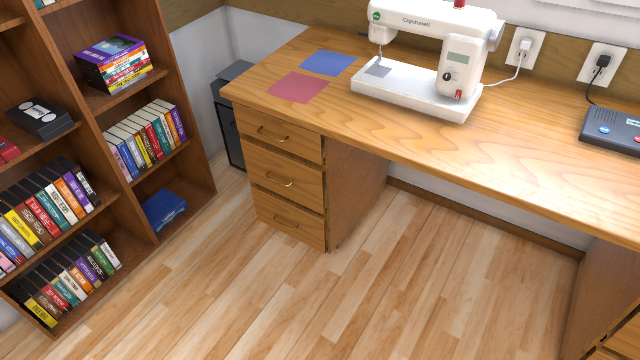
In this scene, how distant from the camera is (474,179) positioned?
3.333 ft

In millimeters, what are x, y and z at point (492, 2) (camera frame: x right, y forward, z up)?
(553, 1283, 569)

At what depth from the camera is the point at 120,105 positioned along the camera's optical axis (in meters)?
1.636

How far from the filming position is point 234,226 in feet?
6.253

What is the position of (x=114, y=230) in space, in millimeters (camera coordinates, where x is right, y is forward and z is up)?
(-937, 1824, -230)

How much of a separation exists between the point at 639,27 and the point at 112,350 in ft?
6.628

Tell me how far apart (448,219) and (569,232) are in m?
0.488

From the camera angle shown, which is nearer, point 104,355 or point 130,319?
point 104,355

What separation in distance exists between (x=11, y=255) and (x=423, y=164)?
130.1 centimetres

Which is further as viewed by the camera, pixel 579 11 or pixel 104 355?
pixel 104 355

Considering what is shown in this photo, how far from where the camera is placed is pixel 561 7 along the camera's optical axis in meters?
1.190

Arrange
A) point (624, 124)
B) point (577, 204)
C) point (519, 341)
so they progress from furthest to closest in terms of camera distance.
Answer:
point (519, 341)
point (624, 124)
point (577, 204)

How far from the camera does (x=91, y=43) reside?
144.6 centimetres

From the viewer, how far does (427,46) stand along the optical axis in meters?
1.483

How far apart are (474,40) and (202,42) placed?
131.9 cm

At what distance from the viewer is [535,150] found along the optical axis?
1087mm

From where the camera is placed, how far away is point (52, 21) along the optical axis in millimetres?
1312

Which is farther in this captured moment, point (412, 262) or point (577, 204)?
point (412, 262)

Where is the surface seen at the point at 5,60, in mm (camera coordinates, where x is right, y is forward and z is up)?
(-975, 1241, 371)

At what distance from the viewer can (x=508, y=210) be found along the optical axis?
1.759 metres

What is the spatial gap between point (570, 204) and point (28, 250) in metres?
1.599

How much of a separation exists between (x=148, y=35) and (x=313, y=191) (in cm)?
83.2

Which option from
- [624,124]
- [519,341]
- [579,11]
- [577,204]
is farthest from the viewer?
[519,341]
